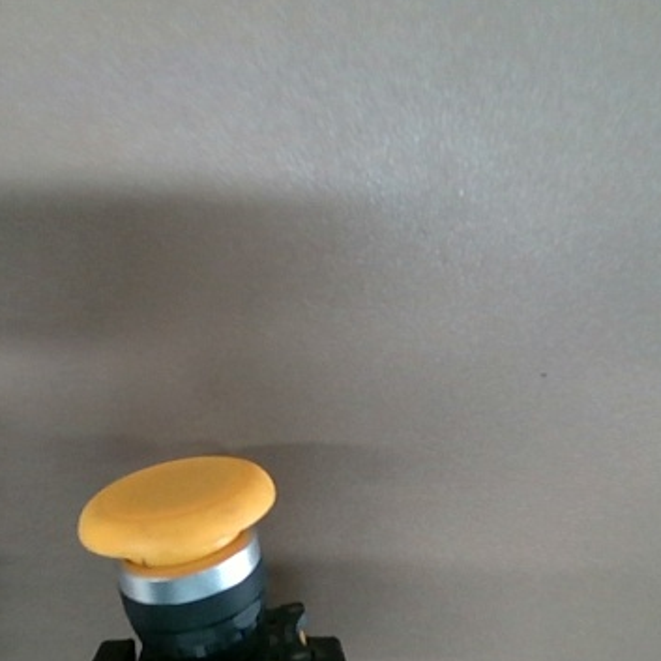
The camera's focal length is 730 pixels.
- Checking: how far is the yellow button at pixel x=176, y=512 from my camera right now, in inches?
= 5.6
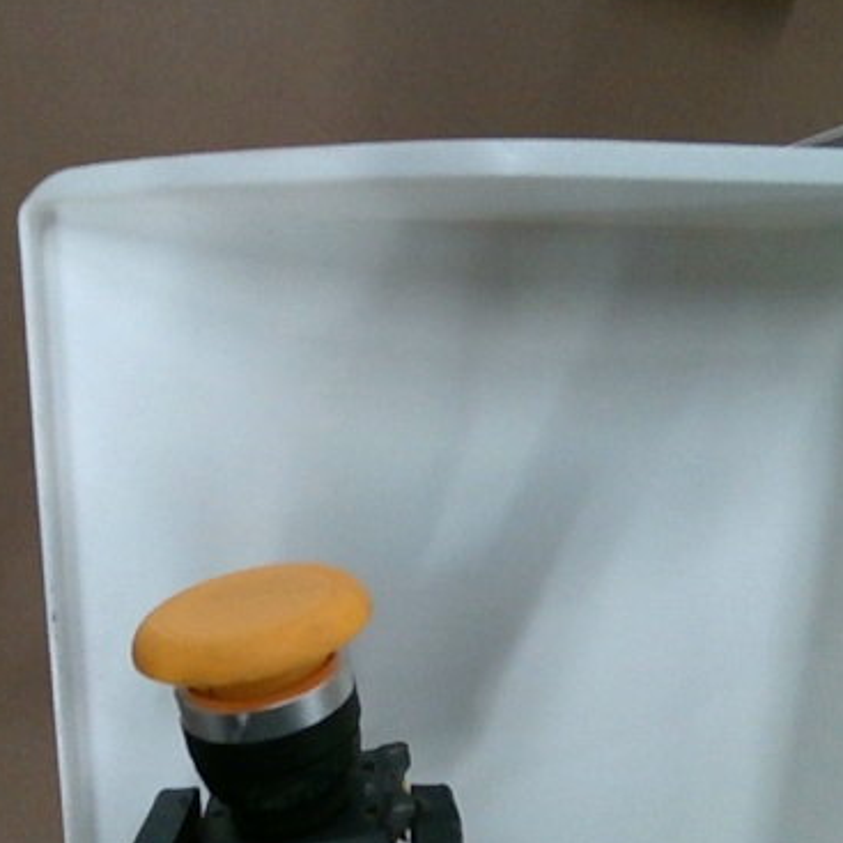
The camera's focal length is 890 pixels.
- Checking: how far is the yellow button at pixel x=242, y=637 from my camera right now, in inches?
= 5.5
